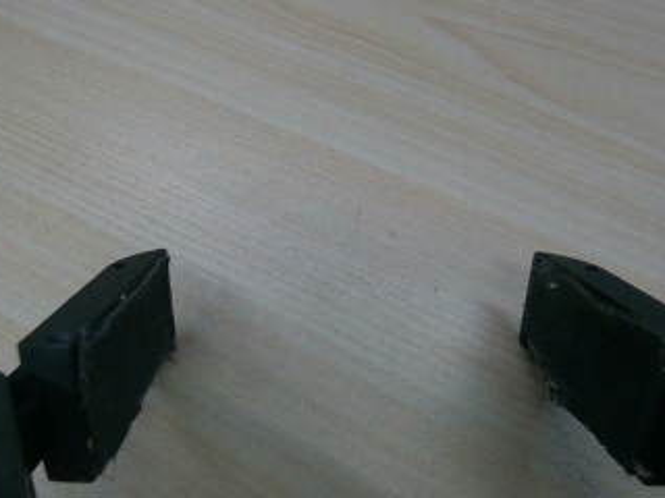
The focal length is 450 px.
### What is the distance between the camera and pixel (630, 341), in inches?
2.6 in

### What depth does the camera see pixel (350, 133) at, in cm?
13.4 cm

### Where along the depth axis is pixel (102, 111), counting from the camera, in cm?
13.3 cm

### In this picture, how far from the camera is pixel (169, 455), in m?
0.091 m

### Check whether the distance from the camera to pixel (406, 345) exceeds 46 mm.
yes

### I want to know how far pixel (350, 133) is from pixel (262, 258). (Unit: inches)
1.9 in

